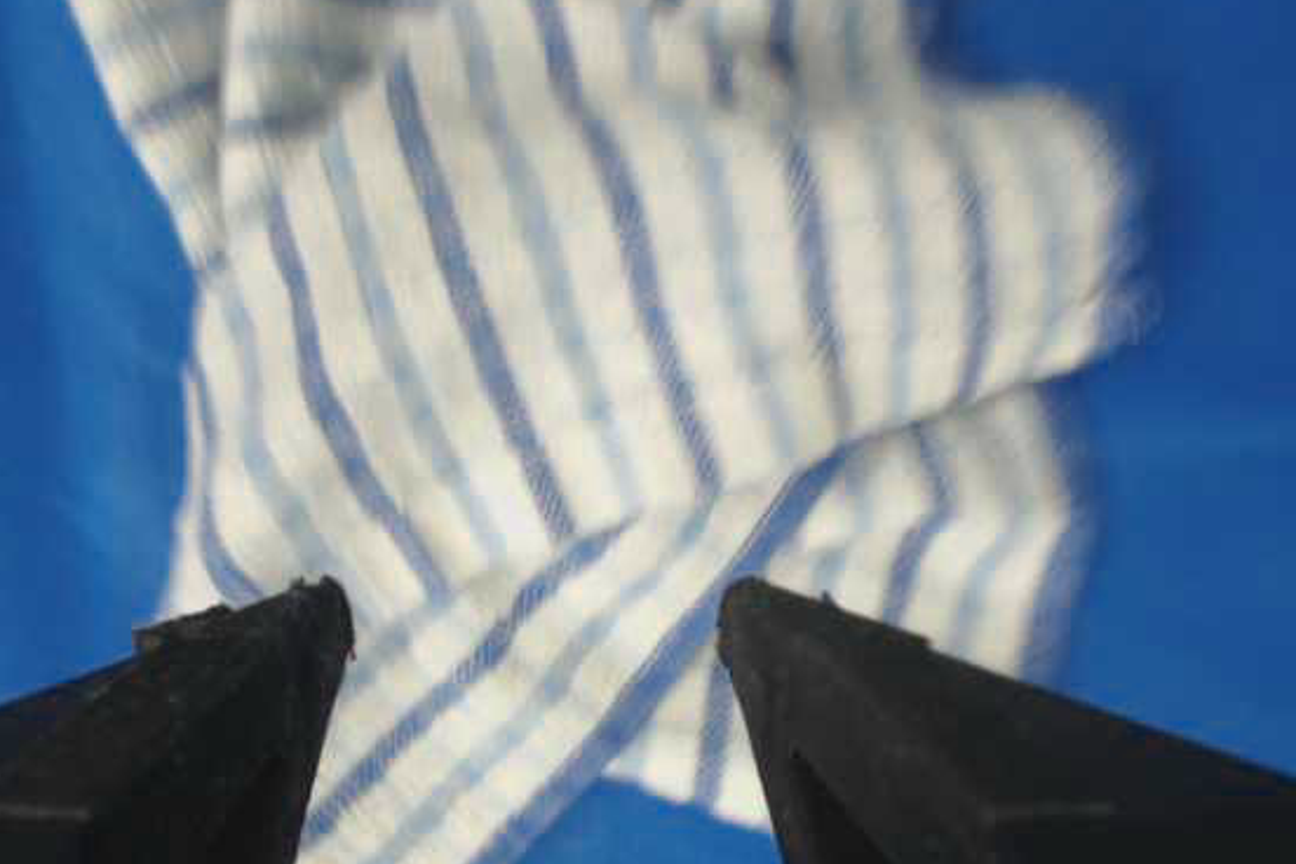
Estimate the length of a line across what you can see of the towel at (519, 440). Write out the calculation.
Real size ≈ 16.7 cm
Edges: (187, 492), (1104, 351)
Size in pixels = √((1104 − 187)² + (492 − 351)²) = 928 px
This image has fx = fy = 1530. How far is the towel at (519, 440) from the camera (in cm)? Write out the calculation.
Distance from the camera = focal length × real size ÷ size in pixels = 1530 × 16.7 ÷ 928 = 27.5 cm
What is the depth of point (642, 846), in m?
0.29
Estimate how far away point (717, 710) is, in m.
0.28
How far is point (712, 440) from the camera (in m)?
0.27
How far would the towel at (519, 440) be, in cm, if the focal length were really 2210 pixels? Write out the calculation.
Distance from the camera = focal length × real size ÷ size in pixels = 2210 × 16.7 ÷ 928 = 39.8 cm
